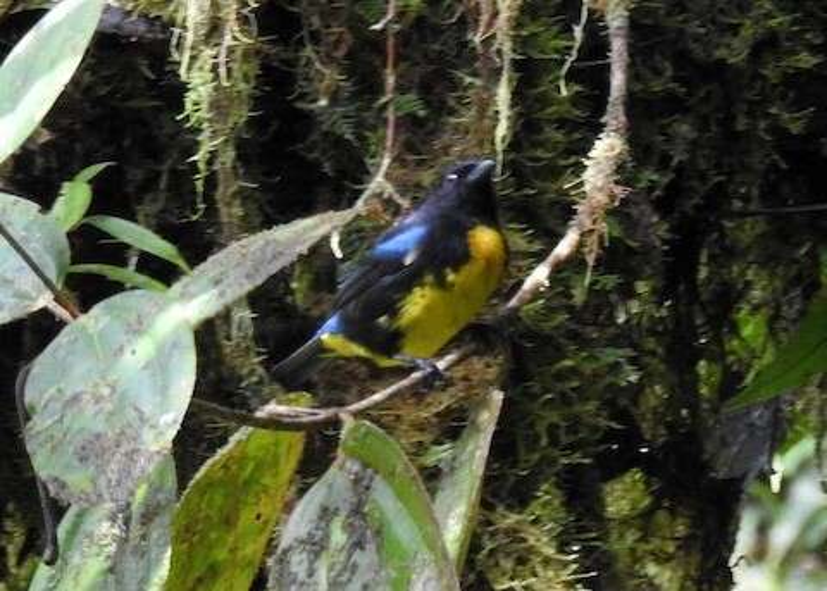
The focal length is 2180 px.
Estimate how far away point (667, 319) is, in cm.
135.4
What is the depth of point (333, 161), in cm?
126.3
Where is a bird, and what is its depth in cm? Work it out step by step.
Pixel: (416, 279)
Edge pixels: (297, 385), (495, 164)
Apparent size = sqrt((495 - 297)**2 + (385 - 164)**2) = 297 px
Real size ~ 17.0 cm
Distance = focal length * real size / apparent size = 2180 * 17.0 / 297 = 124.8 cm
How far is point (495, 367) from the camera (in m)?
1.216
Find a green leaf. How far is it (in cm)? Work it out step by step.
Pixel: (109, 397)
Edge pixels: (59, 498), (161, 295)
Apparent size = sqrt((161 - 59)**2 + (498 - 295)**2) = 227 px
Real size ~ 9.6 cm
Distance = focal length * real size / apparent size = 2180 * 9.6 / 227 = 92.2 cm
